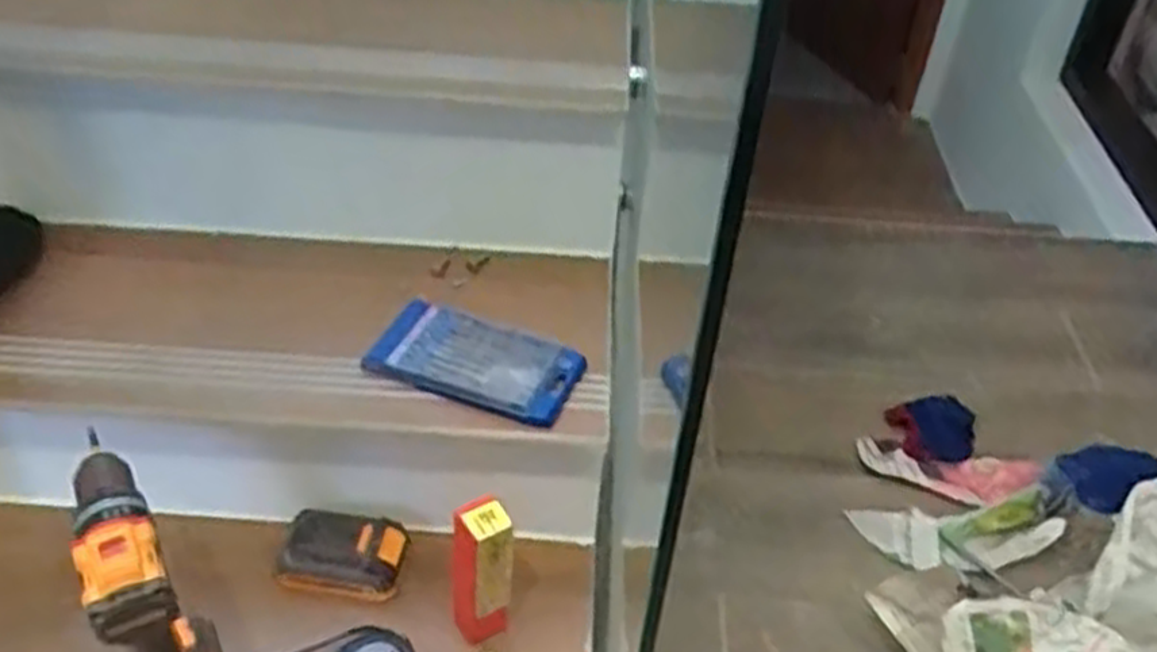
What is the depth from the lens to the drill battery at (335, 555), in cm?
97.2
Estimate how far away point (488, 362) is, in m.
0.930
